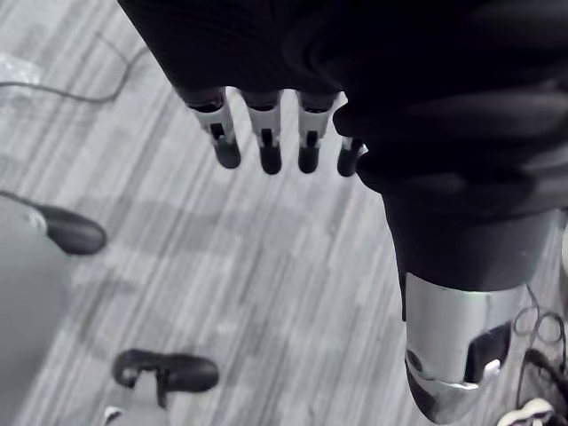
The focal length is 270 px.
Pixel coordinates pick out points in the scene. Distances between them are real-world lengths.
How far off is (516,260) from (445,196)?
0.097ft

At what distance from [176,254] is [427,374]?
1.847 ft

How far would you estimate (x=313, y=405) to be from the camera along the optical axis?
0.660 m

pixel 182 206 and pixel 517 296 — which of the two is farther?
pixel 182 206

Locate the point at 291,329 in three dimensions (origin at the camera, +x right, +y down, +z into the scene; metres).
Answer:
(0.001, 0.260, 0.648)

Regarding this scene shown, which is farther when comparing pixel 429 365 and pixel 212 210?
pixel 212 210

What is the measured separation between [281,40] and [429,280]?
0.261 ft

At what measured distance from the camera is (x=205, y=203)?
1.962 ft

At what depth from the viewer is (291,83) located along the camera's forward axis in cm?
9.0

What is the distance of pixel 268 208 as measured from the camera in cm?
63.5

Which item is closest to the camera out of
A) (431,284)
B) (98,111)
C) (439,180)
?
(439,180)

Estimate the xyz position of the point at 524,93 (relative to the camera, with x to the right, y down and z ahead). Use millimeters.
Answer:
(45, -25, 52)

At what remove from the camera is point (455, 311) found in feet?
0.272

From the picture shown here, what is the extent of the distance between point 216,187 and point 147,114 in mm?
208

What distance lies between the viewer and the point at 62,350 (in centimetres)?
51.1

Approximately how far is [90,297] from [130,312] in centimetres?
8.0

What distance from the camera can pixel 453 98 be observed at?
0.055 meters

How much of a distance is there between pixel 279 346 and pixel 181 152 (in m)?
0.497

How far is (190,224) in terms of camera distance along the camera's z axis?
0.589 m

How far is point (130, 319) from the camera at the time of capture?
21.60 inches

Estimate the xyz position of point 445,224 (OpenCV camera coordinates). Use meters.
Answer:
(0.040, 0.001, 0.069)

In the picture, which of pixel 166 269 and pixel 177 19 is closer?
pixel 177 19

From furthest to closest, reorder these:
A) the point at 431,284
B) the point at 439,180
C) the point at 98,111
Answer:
the point at 98,111, the point at 431,284, the point at 439,180
